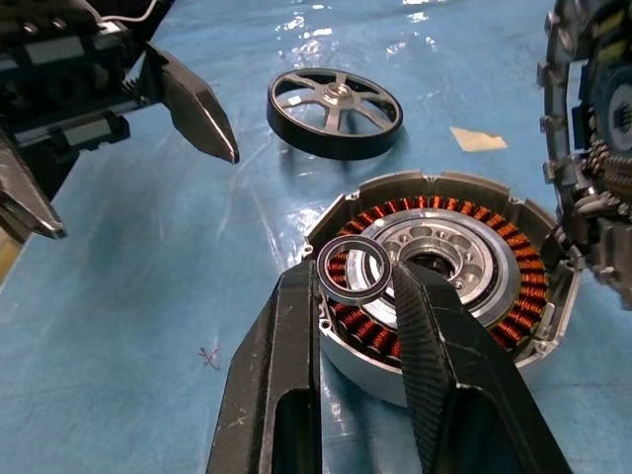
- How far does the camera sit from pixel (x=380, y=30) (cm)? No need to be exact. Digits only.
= 38
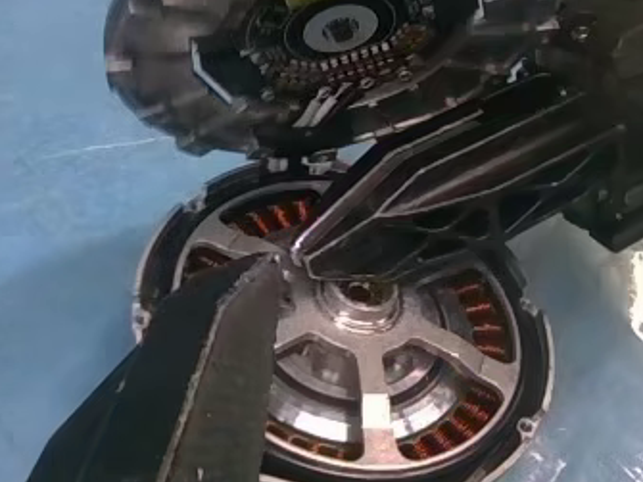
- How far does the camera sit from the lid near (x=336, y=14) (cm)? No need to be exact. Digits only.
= 13
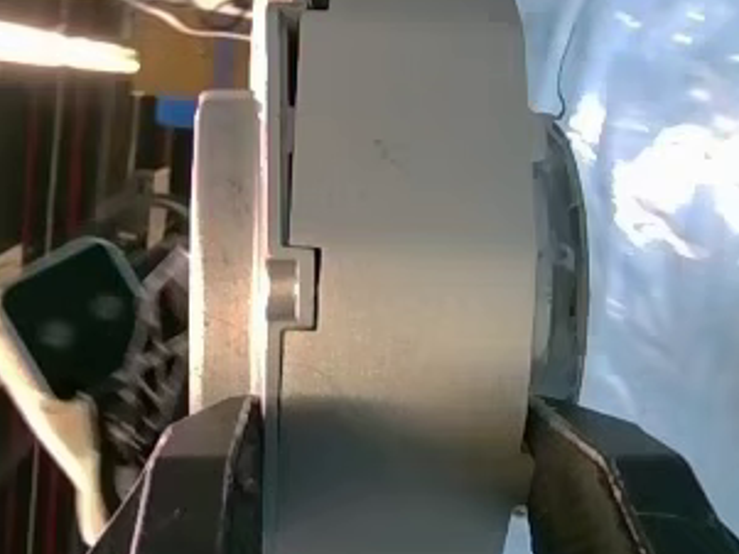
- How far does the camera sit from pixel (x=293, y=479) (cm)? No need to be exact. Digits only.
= 9
